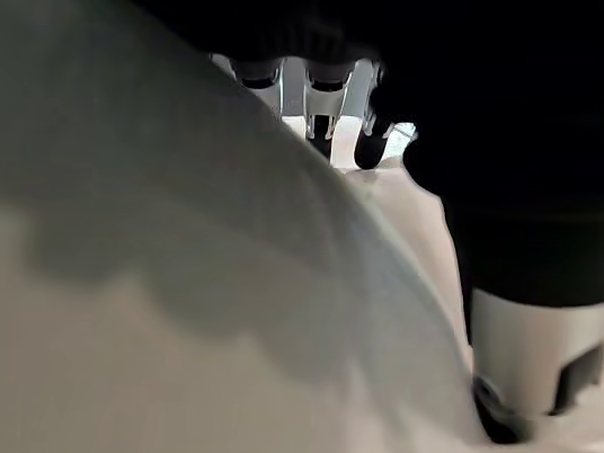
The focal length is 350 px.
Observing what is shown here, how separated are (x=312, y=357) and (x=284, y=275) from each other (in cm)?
1.5

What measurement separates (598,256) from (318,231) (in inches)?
1.72

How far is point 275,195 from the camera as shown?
67 mm

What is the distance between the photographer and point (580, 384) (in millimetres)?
63

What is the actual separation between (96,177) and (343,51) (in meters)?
0.046

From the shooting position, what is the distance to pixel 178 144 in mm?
62

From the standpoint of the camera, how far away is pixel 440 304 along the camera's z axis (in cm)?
8.1

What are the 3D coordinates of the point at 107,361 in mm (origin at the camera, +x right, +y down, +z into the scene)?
(-26, 18, 47)

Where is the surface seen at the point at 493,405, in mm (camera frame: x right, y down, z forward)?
(40, 37, 70)

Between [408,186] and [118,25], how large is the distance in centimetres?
11.1

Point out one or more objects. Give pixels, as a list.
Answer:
- duvet [153, 325]

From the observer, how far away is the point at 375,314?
69 mm

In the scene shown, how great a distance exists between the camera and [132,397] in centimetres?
4.7

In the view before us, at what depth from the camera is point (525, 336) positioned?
2.28 inches

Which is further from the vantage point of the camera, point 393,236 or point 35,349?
point 393,236

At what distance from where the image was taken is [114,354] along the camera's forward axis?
1.87 inches

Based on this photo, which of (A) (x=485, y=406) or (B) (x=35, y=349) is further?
(A) (x=485, y=406)
